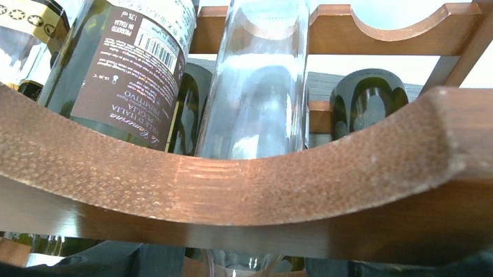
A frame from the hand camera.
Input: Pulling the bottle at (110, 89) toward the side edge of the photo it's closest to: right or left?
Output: left
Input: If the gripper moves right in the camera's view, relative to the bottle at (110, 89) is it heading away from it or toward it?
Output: away from it
